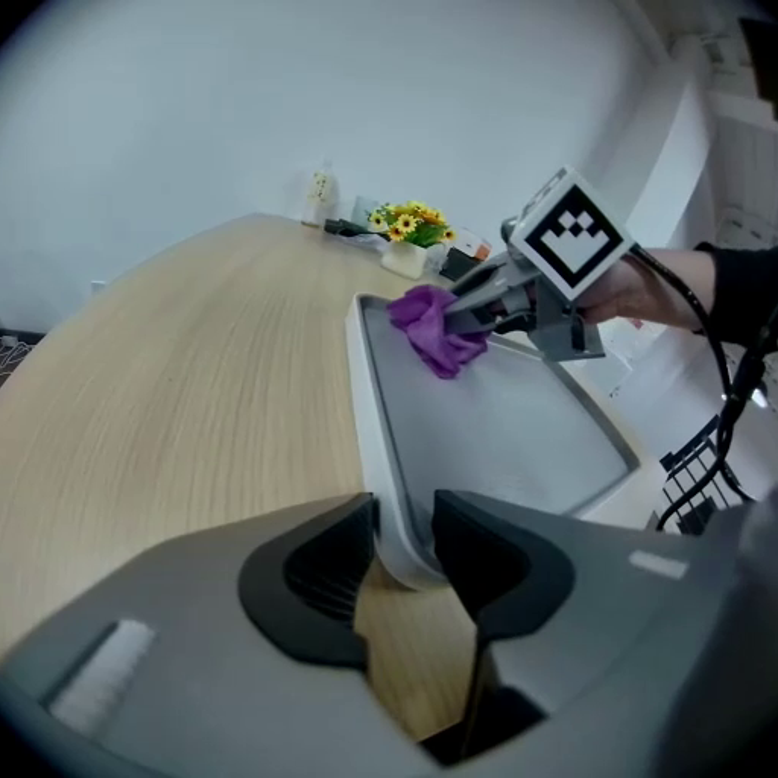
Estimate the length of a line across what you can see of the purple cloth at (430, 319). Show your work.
Actual span ≈ 9.4 cm
Endpoints: (408, 292), (467, 362)
Span in pixels = √((467 − 408)² + (362 − 292)²) = 92 px
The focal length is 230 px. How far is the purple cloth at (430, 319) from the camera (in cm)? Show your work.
Depth = focal length × actual span / span in pixels = 230 × 9.4 / 92 = 23.5 cm
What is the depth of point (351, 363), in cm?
18.3
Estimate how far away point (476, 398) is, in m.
0.206
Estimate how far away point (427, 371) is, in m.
0.208
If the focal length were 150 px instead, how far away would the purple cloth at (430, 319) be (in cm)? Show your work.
Depth = focal length × actual span / span in pixels = 150 × 9.4 / 92 = 15.3 cm
